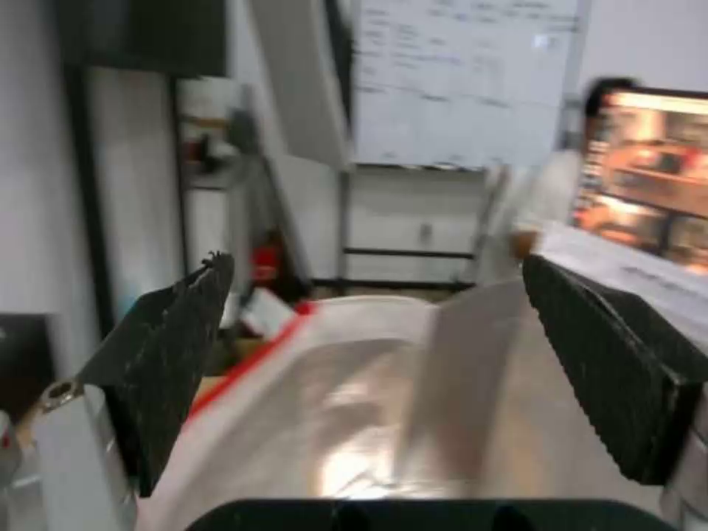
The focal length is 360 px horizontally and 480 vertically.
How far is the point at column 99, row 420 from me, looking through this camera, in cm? 6.7cm
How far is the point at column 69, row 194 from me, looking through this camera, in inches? 30.9in
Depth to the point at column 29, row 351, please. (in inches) 22.1in
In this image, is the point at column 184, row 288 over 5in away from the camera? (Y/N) N
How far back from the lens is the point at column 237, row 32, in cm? 255.5cm
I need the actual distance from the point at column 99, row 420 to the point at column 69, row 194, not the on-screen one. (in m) 0.936m
